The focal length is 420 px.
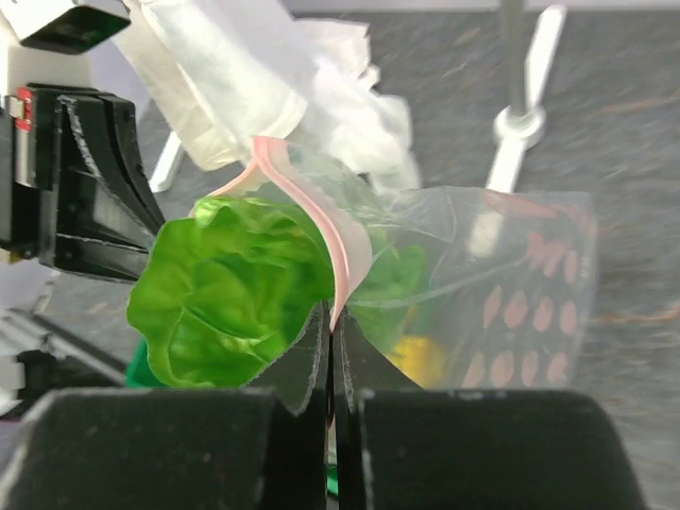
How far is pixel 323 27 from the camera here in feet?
2.402

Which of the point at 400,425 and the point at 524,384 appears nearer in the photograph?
the point at 400,425

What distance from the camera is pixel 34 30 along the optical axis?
203 mm

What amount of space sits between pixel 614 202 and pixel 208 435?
1.844 ft

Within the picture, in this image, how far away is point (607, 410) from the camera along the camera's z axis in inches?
16.34

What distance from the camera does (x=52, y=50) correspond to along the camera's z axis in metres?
0.222

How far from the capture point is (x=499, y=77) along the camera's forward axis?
59.0cm

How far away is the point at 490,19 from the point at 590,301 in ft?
1.479

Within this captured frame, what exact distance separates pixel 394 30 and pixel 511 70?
0.318m

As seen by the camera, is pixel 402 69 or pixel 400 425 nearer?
pixel 400 425

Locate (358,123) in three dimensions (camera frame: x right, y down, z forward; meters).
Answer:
(0.029, -0.186, 0.585)

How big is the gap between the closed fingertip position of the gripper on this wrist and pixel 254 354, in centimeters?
4.7

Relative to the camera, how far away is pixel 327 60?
606 mm

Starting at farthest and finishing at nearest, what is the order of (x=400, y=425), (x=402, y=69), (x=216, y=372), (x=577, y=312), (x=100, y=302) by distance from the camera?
(x=100, y=302), (x=402, y=69), (x=577, y=312), (x=216, y=372), (x=400, y=425)

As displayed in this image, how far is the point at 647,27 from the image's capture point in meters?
0.538

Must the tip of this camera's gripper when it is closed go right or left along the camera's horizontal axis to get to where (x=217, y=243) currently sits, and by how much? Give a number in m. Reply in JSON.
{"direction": "left", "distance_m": 0.052}

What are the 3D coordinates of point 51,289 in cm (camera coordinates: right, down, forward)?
(-54.1, 6.4, 77.6)

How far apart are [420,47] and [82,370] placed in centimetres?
74.7

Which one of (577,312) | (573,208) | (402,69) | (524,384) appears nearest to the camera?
(524,384)

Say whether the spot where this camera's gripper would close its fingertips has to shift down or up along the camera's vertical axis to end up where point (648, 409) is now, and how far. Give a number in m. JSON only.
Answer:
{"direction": "down", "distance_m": 0.130}

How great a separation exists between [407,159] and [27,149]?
435 millimetres

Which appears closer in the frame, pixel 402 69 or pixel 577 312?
pixel 577 312

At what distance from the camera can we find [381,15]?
2.339 feet

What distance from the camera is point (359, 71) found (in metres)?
0.657

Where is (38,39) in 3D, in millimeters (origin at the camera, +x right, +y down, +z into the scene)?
(-152, -110, 209)

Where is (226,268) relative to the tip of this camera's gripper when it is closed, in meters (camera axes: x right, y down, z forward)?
(-0.046, -0.015, 0.032)

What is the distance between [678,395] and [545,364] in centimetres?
12.0
